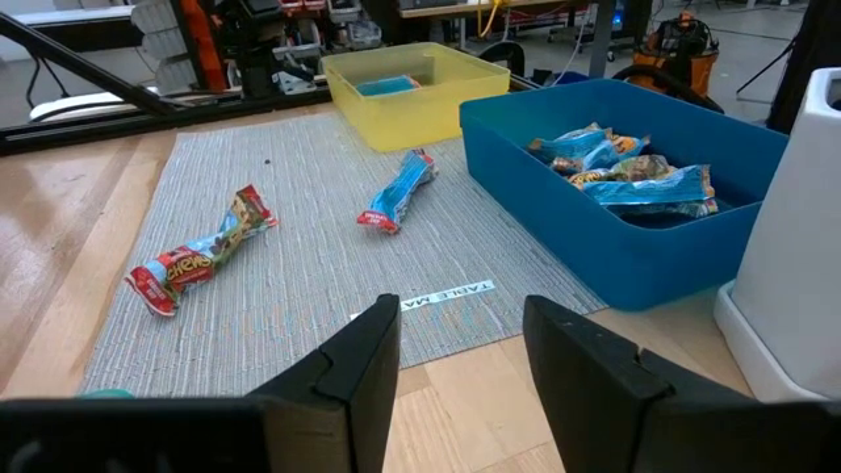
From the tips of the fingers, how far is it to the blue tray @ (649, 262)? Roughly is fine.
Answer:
Close to 17 cm.
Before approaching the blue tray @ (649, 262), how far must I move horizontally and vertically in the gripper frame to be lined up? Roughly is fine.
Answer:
It's 12 cm right and 4 cm down.
